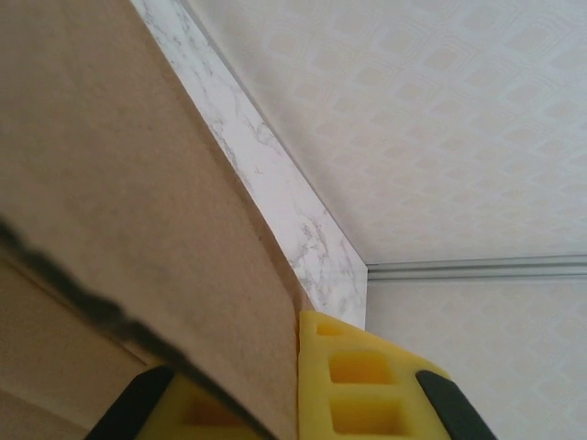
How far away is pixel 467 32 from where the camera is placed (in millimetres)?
315

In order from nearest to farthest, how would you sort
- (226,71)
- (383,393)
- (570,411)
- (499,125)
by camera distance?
(383,393) < (226,71) < (499,125) < (570,411)

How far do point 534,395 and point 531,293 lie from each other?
17.9 cm

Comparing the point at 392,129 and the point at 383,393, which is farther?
the point at 392,129

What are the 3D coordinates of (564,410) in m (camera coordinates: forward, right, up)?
(0.565, 0.432, -0.305)

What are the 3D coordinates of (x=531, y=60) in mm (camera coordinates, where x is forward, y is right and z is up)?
(328, 221, 146)

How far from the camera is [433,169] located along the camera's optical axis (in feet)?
1.601

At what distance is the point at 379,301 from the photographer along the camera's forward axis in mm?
784

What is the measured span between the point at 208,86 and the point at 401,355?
0.313 meters

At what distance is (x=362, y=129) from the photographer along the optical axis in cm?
44.5

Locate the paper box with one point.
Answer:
(138, 183)

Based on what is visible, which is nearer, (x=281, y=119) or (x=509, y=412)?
(x=281, y=119)

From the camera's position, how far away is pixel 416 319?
73.1 centimetres

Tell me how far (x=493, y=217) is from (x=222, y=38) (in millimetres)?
481

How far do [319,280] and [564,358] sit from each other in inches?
17.79

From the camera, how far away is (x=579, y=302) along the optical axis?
63.3 cm

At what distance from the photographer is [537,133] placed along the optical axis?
40.3 centimetres

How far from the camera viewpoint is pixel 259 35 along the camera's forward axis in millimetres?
355
